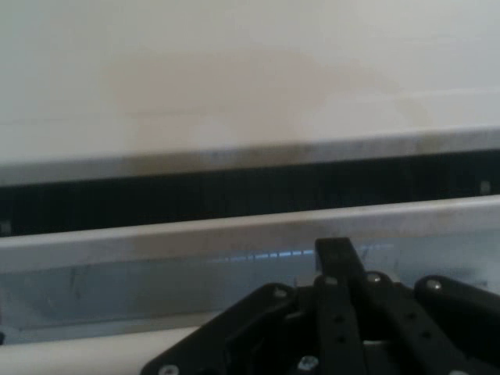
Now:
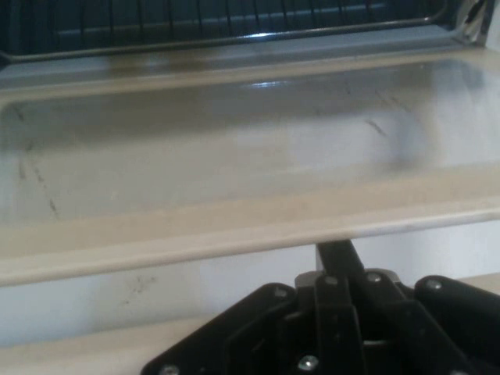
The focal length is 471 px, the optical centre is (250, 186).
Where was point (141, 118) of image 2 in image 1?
hidden
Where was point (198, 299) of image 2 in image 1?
out of view
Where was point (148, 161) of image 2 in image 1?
out of view
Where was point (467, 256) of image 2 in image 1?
out of view
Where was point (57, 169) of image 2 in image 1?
out of view
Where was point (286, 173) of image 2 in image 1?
out of view
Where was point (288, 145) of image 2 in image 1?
out of view
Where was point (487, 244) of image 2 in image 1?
out of view
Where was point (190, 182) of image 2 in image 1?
out of view
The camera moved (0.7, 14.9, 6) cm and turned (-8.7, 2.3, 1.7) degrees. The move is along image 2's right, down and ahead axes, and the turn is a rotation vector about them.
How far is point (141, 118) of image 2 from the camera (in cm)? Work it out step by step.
Match in image 1: hidden, so can't triangulate
Estimated depth ≈ 39.6 cm
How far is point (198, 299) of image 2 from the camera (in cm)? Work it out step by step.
Match in image 1: out of view, so can't triangulate
Estimated depth ≈ 34.2 cm
